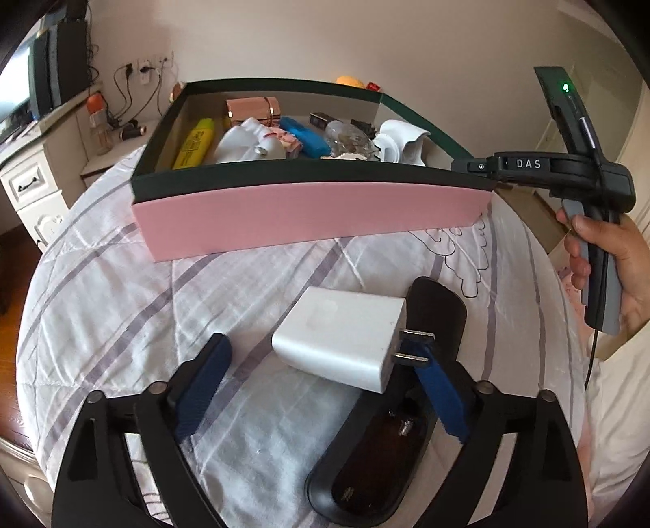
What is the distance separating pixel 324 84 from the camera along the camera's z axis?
0.888ft

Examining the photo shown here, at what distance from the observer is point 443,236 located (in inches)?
7.70

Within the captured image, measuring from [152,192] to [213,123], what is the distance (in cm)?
17.0

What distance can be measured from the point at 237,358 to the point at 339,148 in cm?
20.1

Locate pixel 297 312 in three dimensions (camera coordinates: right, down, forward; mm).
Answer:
(-10, 20, 109)

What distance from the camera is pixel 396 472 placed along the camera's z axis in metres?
0.08

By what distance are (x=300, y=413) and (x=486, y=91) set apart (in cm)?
218.7

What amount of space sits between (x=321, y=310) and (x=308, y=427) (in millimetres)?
54

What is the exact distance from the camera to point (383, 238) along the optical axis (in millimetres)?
177

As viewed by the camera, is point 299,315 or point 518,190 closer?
point 299,315

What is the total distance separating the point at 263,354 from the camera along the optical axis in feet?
0.36

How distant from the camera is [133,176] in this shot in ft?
0.30

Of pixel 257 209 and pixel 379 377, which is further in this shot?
pixel 257 209

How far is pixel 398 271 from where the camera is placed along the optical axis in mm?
161

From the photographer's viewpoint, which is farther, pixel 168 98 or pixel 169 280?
pixel 168 98

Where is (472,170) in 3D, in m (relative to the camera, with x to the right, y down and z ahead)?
(0.146, -0.092, 0.193)

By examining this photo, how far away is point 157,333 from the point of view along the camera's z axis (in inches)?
4.08
